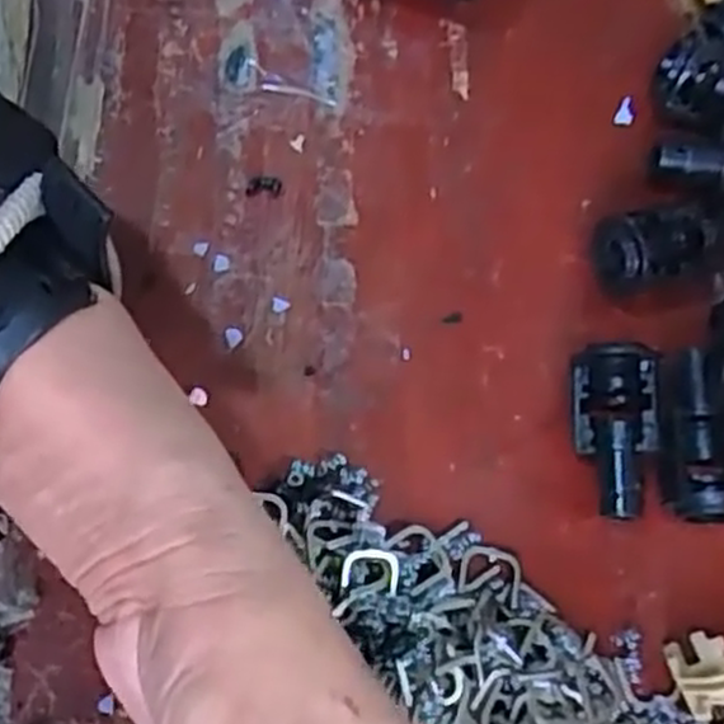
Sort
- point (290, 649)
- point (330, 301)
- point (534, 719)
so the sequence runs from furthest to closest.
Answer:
point (330, 301), point (534, 719), point (290, 649)

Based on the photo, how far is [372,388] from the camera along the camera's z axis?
1.009 ft

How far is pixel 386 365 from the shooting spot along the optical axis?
0.311 metres

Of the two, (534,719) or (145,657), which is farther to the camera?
(534,719)

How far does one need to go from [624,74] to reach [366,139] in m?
0.101

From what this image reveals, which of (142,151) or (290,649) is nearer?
(290,649)

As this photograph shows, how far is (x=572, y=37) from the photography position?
361 millimetres

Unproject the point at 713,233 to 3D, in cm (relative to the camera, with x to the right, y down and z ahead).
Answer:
(11.2, -4.2, 32.7)

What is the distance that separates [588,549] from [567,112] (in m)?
0.157

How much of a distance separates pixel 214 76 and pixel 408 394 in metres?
0.131

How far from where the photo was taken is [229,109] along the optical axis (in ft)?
1.069

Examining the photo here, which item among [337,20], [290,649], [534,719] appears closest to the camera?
[290,649]

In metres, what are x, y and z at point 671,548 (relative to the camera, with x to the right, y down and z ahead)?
(0.095, 0.058, 0.311)

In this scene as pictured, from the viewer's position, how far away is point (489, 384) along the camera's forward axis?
318 millimetres

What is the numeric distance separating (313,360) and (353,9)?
0.137m

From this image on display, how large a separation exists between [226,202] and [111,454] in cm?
13.6

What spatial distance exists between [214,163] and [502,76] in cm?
11.1

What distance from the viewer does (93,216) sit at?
8.01 inches

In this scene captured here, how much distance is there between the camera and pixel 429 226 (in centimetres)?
32.9

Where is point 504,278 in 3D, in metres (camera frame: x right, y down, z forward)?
(0.047, -0.028, 0.330)

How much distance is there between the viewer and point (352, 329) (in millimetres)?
310

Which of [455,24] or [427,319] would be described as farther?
[455,24]

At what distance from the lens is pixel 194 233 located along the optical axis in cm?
30.7
